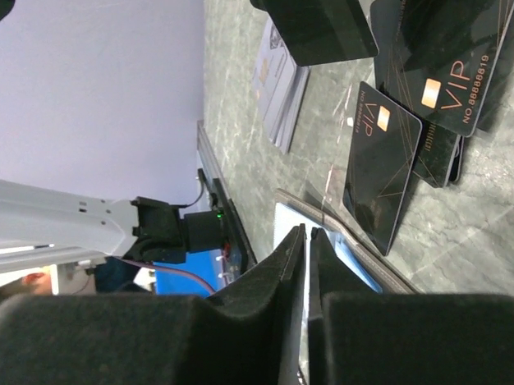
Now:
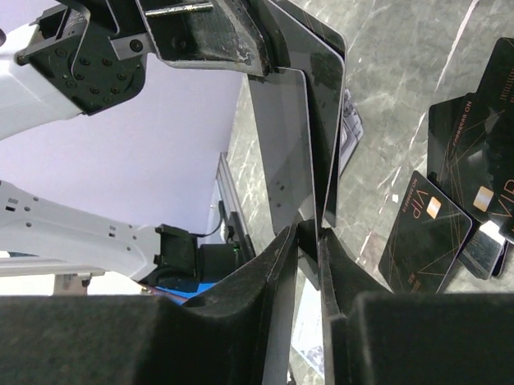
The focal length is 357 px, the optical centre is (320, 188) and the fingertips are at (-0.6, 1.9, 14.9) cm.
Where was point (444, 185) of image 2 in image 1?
[391, 89]
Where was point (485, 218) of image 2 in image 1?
[435, 116]
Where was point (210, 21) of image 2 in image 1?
out of view
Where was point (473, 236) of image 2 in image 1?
[425, 141]
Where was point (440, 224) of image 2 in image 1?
[392, 136]
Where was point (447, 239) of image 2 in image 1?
[400, 151]
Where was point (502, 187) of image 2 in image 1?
[449, 73]
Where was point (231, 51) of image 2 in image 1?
out of view
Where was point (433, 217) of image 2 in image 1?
[385, 130]
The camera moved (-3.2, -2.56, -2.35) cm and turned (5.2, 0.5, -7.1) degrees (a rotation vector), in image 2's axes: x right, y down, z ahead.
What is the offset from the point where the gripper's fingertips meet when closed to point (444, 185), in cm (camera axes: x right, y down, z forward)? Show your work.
In image 1: (391, 89)
Lens distortion: small
With the camera's turn undone = (391, 89) rotated by (-5.2, -0.5, 7.1) degrees = (396, 132)
Shift in y = 132 - 185 = -53 px
Pixels from centre = 132 - 188 = -56 px
Depth = (focal length × move down - pixels from centre × move ahead) / shift = (357 × (-2.56) - (-56) × (-2.35)) / (-53) = (-913.92 - 131.6) / (-53) = -1045.52 / (-53) = 19.7 cm
Right of the camera = (x - centre x) × depth / focal length = (444 - 320) × 19.7 / 357 = 6.8 cm
Down from the camera = (y - centre y) × depth / focal length = (185 - 188) × 19.7 / 357 = -0.2 cm
Offset = (right, down, depth) - fingertips = (6.8, -0.2, 19.7) - (-0.6, 1.9, 14.9) = (7.4, -2.1, 4.8) cm
Between the fingers? no
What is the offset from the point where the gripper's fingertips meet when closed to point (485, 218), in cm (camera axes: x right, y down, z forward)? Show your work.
In image 1: (435, 116)
Lens distortion: small
With the camera's turn undone = (435, 116) rotated by (-5.2, -0.5, 7.1) degrees = (436, 164)
Shift in y = 164 - 218 = -54 px
Pixels from centre = 164 - 188 = -24 px
Depth = (focal length × move down - pixels from centre × move ahead) / shift = (357 × (-2.56) - (-24) × (-2.35)) / (-54) = (-913.92 - 56.4) / (-54) = -970.32 / (-54) = 18.0 cm
Right of the camera = (x - centre x) × depth / focal length = (485 - 320) × 18.0 / 357 = 8.3 cm
Down from the camera = (y - centre y) × depth / focal length = (218 - 188) × 18.0 / 357 = 1.5 cm
Offset = (right, down, depth) - fingertips = (8.3, 1.5, 18.0) - (-0.6, 1.9, 14.9) = (8.9, -0.4, 3.1) cm
Between the fingers? no
